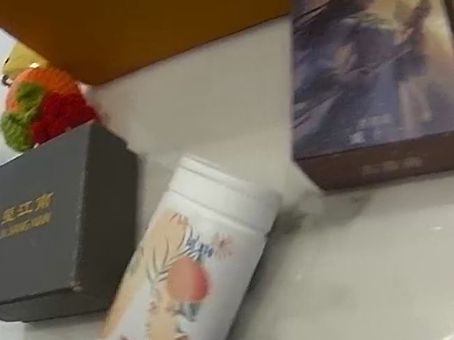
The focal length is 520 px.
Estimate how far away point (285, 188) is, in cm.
18.3
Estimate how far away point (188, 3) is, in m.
0.210
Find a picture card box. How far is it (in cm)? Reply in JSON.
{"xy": [58, 226], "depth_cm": 19.9}
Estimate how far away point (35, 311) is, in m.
0.217
